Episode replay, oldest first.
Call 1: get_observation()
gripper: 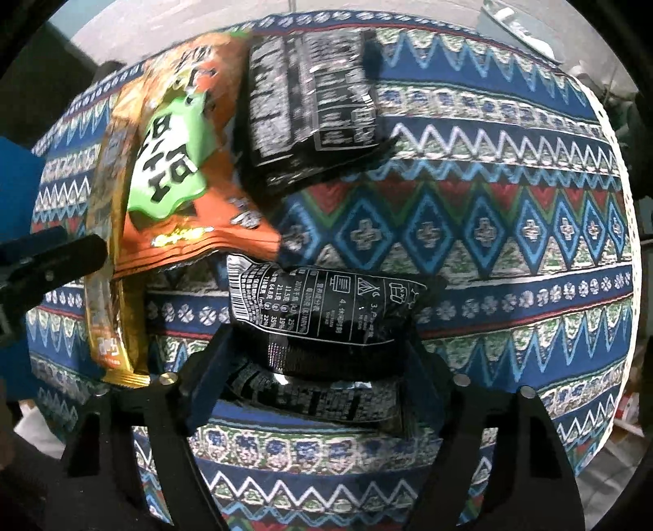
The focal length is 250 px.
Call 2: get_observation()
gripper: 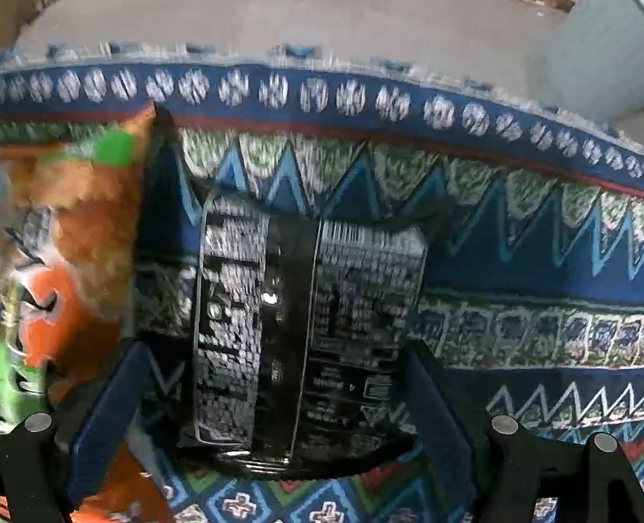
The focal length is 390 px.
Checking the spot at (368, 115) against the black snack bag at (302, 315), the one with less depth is the black snack bag at (302, 315).
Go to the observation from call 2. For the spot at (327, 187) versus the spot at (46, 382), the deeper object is the spot at (327, 187).
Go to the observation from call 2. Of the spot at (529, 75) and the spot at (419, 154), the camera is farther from the spot at (529, 75).
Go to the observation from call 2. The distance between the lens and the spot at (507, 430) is 0.073 m.
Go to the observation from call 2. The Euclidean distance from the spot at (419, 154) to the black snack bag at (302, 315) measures 0.068 m.
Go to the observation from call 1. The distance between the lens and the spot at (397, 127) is 0.080 m.
